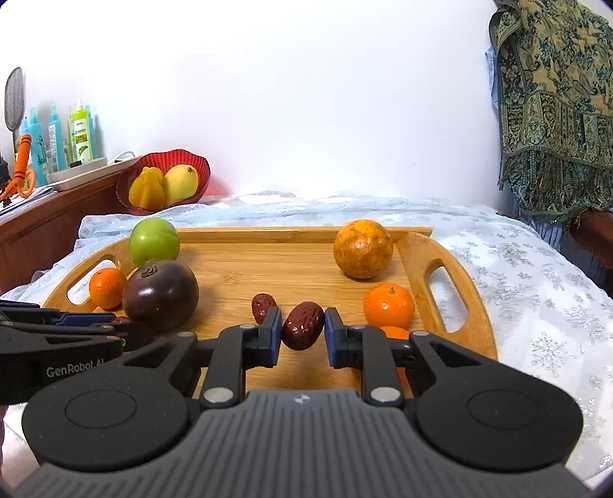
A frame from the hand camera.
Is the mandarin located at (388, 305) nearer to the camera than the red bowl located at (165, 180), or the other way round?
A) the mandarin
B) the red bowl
A)
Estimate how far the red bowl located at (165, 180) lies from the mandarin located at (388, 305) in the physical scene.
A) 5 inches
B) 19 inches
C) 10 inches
B)
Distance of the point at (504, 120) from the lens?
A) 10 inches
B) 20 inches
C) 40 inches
B)
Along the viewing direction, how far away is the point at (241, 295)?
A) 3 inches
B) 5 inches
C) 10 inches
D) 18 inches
C)
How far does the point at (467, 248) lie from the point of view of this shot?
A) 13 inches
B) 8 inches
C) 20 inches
A)
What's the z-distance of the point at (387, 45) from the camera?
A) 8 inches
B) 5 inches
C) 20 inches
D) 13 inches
C)
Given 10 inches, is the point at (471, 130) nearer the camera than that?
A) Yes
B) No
B)
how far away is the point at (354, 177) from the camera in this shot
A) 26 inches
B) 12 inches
A)
